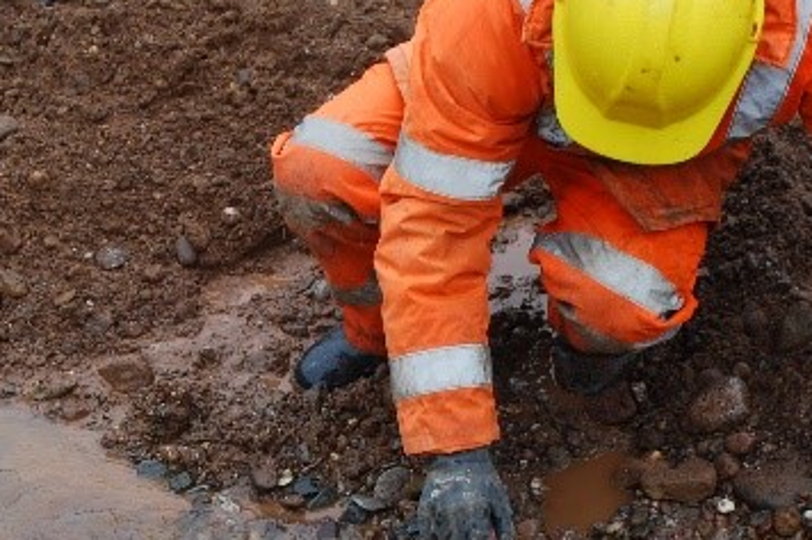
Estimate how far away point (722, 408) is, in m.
3.525
